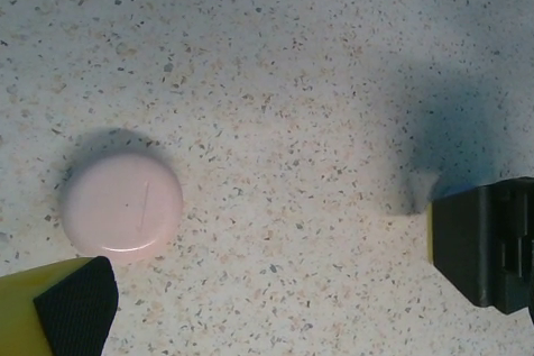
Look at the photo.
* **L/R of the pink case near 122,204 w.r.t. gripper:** left
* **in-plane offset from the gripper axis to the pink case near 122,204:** 8.4cm left, then 4.2cm down
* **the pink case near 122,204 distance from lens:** 18.3cm
